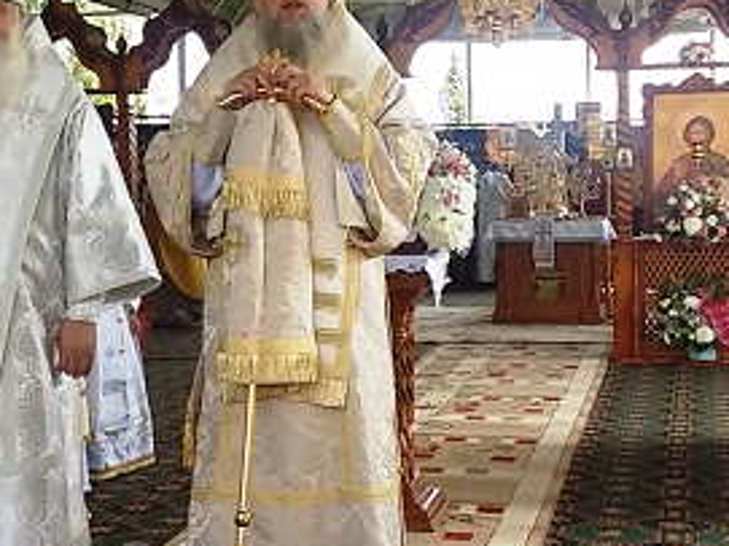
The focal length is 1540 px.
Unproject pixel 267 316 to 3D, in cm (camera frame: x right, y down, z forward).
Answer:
(-24, 11, 380)

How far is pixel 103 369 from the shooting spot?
311 inches

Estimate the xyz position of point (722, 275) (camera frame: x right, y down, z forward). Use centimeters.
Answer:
(296, 2, 1296)

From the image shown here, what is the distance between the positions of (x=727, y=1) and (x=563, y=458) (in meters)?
5.67

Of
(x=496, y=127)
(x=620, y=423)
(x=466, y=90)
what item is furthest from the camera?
(x=466, y=90)

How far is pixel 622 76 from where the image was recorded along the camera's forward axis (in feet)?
43.4

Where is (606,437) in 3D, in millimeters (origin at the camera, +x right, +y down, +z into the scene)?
(1423, 967, 9183)

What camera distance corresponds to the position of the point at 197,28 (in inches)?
470

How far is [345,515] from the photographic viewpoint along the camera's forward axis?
385cm

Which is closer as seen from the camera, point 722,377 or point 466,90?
point 722,377

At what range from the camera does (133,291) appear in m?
4.37

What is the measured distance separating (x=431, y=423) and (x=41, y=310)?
19.0 ft

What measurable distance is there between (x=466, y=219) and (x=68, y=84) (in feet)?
7.12

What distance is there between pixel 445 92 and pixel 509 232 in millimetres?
11344

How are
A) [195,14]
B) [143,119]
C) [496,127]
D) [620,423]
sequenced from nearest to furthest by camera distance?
[620,423] < [195,14] < [143,119] < [496,127]

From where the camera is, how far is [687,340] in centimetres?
1280

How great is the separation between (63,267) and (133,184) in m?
8.97

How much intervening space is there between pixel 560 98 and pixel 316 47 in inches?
985

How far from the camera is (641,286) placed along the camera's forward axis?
13.1 m

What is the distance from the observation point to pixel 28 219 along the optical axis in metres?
4.33

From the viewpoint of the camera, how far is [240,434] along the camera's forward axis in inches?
152

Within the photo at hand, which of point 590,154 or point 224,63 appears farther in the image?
point 590,154

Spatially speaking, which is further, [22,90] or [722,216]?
[722,216]
